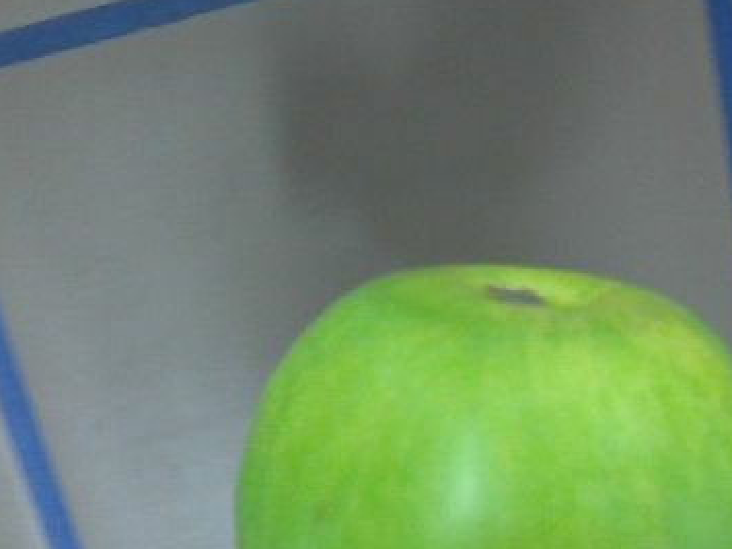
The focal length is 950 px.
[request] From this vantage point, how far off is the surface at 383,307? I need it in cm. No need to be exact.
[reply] Roughly 15 centimetres.
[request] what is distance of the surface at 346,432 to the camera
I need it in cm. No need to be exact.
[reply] Roughly 14 centimetres.
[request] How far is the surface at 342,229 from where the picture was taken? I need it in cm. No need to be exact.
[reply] Roughly 30 centimetres.
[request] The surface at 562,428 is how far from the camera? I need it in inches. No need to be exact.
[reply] Roughly 5 inches.
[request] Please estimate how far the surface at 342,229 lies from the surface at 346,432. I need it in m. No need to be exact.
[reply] Roughly 0.17 metres.
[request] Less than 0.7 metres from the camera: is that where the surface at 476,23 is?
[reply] Yes.
